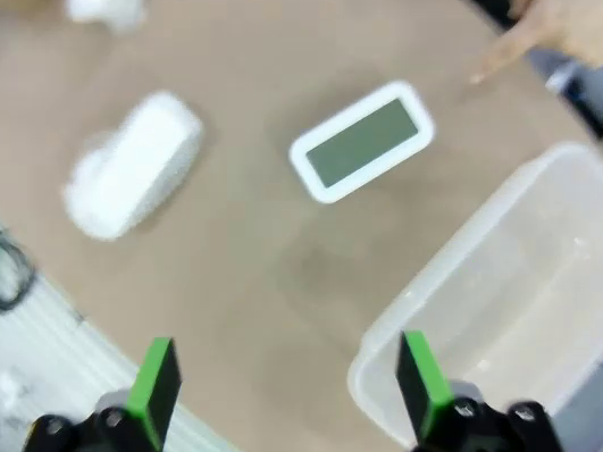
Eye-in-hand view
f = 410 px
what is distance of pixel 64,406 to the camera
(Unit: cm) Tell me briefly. Somewhere near 63.9cm.
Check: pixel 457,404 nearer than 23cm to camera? yes
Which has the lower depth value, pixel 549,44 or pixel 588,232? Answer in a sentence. Pretty sure it's pixel 549,44.
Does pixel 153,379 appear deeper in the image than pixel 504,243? no
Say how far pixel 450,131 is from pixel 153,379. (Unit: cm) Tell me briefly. Around 40.7cm.
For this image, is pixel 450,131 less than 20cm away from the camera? no
